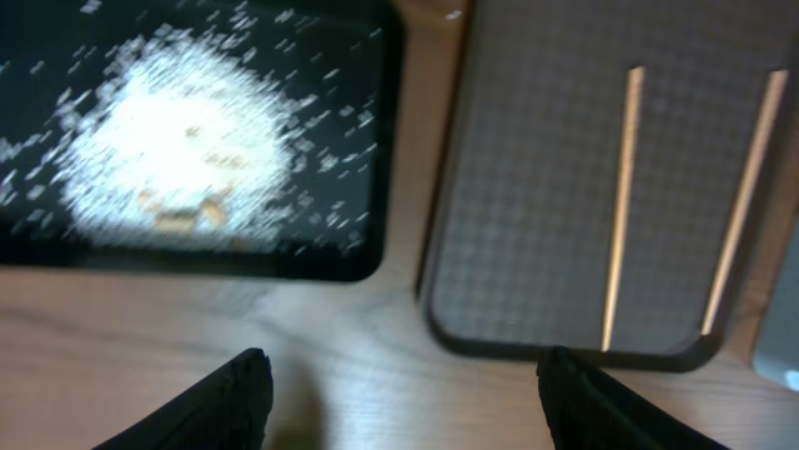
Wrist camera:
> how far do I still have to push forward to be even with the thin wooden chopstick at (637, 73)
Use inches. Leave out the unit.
11.0
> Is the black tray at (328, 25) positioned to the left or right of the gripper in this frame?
left
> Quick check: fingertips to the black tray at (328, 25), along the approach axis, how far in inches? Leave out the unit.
9.4
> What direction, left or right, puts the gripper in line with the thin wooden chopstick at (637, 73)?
right
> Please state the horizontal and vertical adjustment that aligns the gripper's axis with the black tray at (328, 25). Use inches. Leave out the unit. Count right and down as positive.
-2.0, -2.9
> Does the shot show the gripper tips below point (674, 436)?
no
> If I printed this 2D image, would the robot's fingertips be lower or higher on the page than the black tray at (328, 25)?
lower
